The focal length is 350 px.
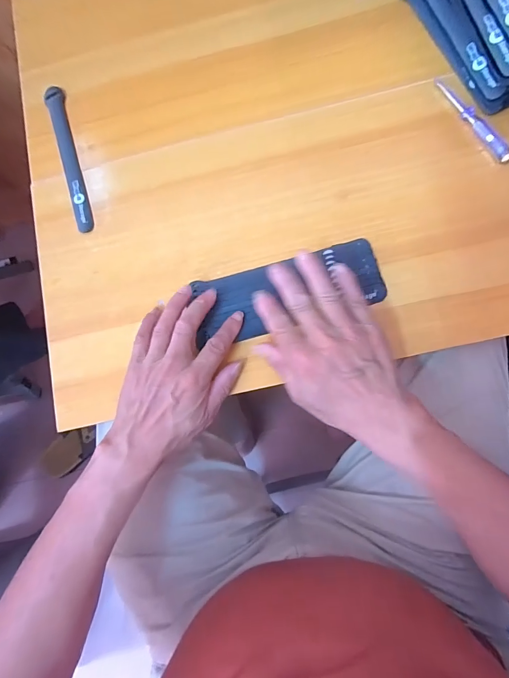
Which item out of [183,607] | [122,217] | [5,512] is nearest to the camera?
[183,607]

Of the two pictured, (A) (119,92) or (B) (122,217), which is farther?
(A) (119,92)

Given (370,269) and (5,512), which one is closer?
(370,269)

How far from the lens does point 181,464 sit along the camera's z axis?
0.402 metres

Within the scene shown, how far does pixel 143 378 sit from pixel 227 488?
0.182 meters

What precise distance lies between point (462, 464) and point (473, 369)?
0.431ft

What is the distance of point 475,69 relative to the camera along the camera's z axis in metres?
0.366

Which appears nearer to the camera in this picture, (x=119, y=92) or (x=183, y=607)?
(x=183, y=607)

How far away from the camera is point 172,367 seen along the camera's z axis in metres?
0.329

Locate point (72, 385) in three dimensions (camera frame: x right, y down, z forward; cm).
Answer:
(-20.1, 5.2, 38.9)

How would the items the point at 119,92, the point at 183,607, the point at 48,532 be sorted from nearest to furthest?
the point at 48,532
the point at 183,607
the point at 119,92

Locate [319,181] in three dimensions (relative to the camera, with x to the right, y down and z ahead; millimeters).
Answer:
(71, -173, 386)

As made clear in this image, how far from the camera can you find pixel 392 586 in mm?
292

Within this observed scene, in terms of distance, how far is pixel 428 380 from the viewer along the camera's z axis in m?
0.384

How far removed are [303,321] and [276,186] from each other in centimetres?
17.8

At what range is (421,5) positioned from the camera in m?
0.396

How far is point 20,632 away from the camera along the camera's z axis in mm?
263

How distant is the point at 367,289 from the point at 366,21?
14.25 inches

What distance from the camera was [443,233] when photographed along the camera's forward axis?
0.372 metres

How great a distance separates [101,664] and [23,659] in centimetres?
70.7

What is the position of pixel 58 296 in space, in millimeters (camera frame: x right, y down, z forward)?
(-220, -48, 394)

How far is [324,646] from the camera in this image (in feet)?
0.847

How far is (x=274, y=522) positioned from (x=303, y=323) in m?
0.284
